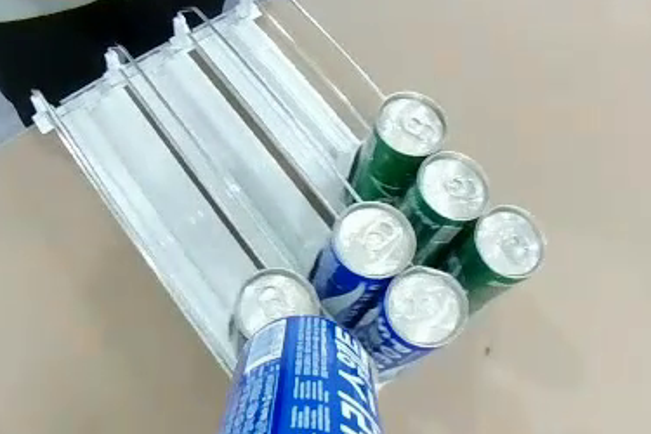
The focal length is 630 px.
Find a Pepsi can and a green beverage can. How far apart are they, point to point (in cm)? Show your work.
Pepsi can: pixel (420, 316), depth ≈ 37.5 cm
Green beverage can: pixel (447, 197), depth ≈ 39.9 cm
Difference in the image plane ≈ 8.1 cm
Depth difference = 39.9 - 37.5 = 2.4 cm
Straight-line distance = sqrt(difference in the image plane^2 + depth difference^2) = sqrt(8.1^2 + 2.4^2) = 8.4 cm
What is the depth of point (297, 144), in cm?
54.7
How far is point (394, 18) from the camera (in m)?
0.61
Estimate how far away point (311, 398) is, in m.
0.15
